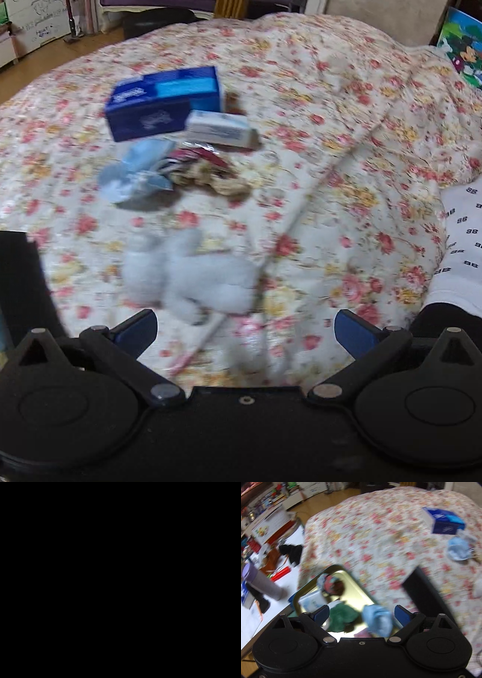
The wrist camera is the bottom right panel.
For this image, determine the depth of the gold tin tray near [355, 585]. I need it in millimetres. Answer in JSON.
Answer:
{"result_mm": 319}
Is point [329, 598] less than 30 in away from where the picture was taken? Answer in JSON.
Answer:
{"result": true}
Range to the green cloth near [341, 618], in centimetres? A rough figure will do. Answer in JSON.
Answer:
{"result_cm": 23}
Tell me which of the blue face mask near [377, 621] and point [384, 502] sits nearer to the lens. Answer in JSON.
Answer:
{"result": "blue face mask near [377, 621]"}
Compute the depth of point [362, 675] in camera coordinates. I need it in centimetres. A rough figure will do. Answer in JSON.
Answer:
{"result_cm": 4}
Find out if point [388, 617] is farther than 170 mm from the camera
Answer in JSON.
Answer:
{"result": true}
